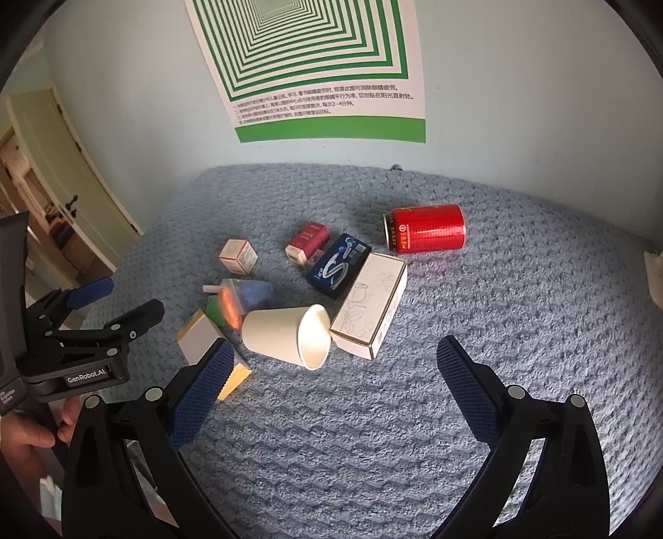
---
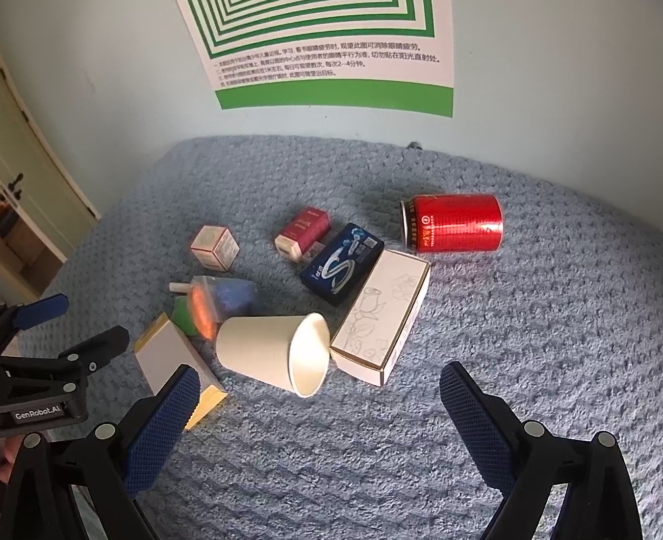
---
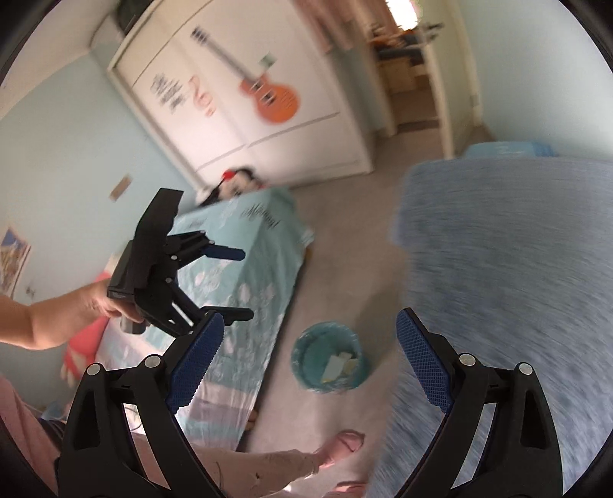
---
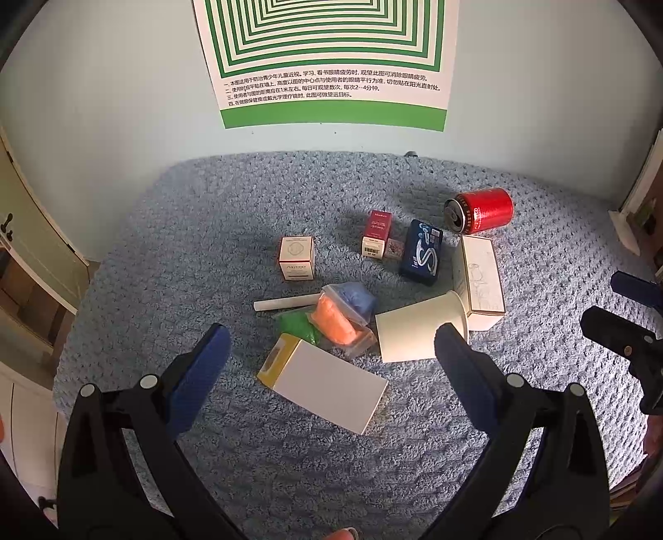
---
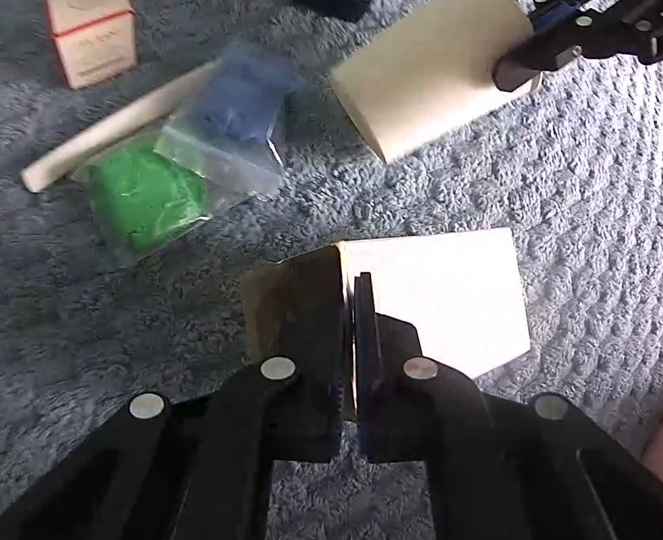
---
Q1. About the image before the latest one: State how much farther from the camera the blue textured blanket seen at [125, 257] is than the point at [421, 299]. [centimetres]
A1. 7.6 centimetres

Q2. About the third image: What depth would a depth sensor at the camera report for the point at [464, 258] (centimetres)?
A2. 19.6 centimetres

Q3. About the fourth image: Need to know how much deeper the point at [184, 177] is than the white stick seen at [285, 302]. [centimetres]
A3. 21.9 centimetres

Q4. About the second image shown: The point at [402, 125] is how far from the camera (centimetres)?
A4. 45.7 centimetres

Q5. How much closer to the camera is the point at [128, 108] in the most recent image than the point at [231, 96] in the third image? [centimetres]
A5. 118.7 centimetres

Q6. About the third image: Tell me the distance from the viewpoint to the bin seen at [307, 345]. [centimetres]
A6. 77.1 centimetres

